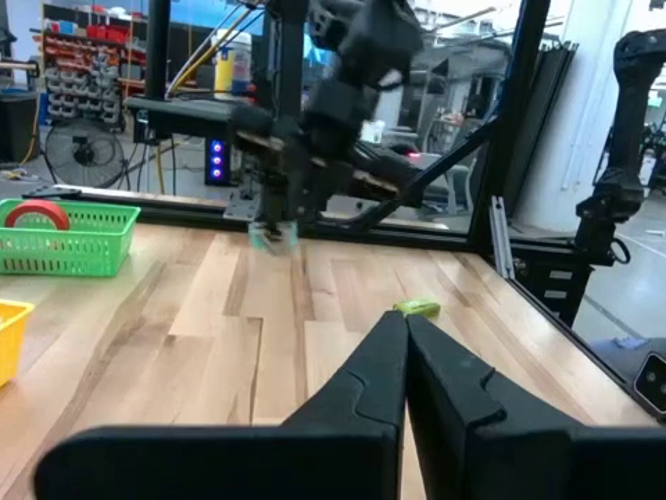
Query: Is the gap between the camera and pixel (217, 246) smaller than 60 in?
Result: yep
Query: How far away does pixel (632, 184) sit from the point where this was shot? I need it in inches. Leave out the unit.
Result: 29.3
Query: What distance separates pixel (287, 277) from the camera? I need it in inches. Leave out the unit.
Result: 22.3
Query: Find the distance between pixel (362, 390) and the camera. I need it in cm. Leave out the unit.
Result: 6.7
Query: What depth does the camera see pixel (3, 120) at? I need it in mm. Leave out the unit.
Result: 3282
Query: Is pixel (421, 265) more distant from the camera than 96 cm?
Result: nope
